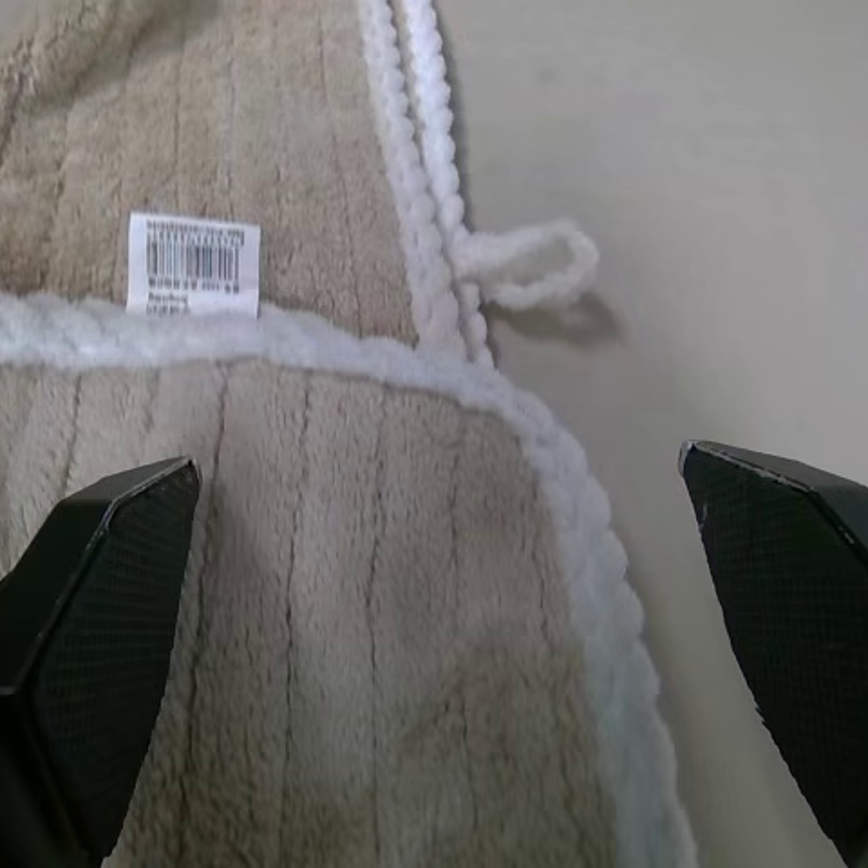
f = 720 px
What would you say the width of the white label is? Answer: 0.9 inches or so.
distance from camera to the white label? Answer: 5.1 inches or so.
